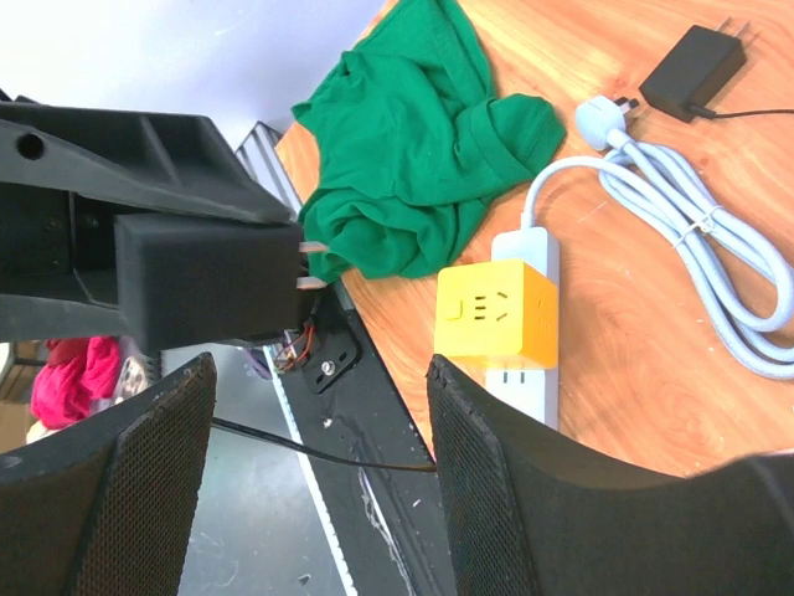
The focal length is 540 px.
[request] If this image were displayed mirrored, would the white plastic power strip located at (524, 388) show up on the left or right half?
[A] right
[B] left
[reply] [B]
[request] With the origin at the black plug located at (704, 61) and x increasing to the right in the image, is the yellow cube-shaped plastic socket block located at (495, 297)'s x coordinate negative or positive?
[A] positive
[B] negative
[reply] [B]
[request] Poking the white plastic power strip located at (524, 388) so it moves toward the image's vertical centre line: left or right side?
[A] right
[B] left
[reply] [A]
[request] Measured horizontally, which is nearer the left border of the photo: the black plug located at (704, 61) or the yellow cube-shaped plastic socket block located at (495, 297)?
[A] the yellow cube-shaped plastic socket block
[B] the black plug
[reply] [A]
